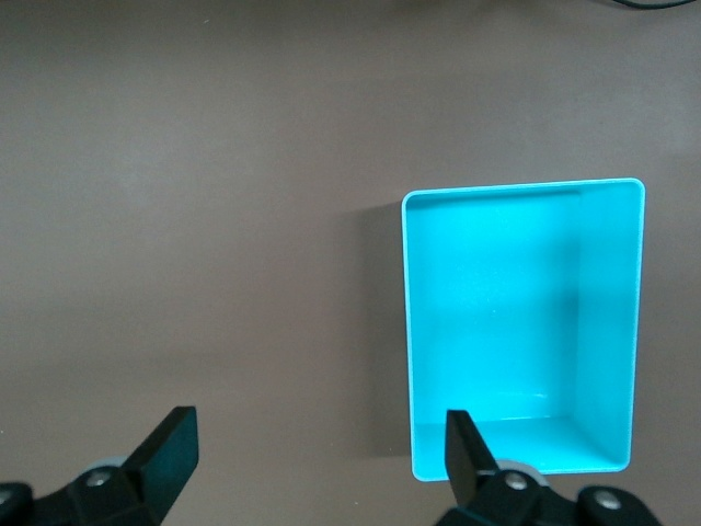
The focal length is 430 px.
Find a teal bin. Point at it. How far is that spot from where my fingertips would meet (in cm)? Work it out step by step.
Where the fingertips would meet: at (325, 419), depth ~ 16.4 cm
Teal bin: at (521, 273), depth ~ 52.8 cm
Forward = object depth - fingertip depth = 52.8 - 16.4 = 36.4 cm
Right of the fingertips ~ 22.2 cm
Down from the fingertips ~ -4.9 cm
Total distance = sqrt(forward**2 + right**2 + down**2) = sqrt(36.4**2 + 22.2**2 + (-4.9)**2) = 42.9 cm
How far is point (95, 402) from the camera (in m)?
0.565
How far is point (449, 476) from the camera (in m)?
0.140
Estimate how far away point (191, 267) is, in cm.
53.6
